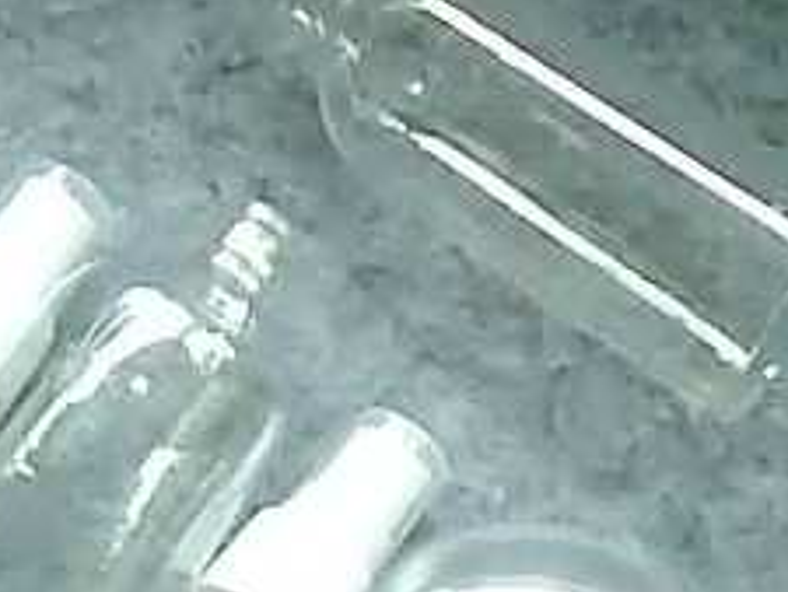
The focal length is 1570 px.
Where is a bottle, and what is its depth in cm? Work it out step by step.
Location: (663, 257)
Endpoints: (282, 0), (776, 326)
Size in the image = √((776 - 282)² + (326 - 0)²) = 592 px
Real size ≈ 11.6 cm
Depth = focal length · real size / size in the image = 1570 · 11.6 / 592 = 30.8 cm
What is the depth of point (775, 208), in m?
0.296
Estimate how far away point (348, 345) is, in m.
0.271
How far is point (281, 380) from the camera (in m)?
0.266
